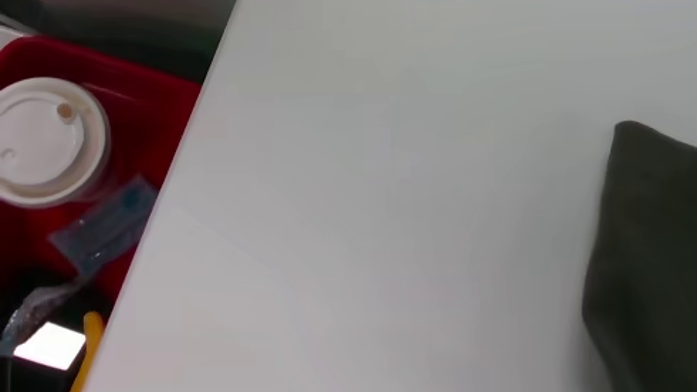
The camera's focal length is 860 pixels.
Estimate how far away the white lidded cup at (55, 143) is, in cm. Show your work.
Physical size: about 8.3 cm
Edge pixels: (55, 78), (55, 205)
Size in pixels = 205 - 78 = 127 px
Distance = focal length * physical size / size in pixels = 860 * 8.3 / 127 = 56.2 cm
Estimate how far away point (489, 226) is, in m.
0.232
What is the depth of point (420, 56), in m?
0.243
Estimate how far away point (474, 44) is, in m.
0.246
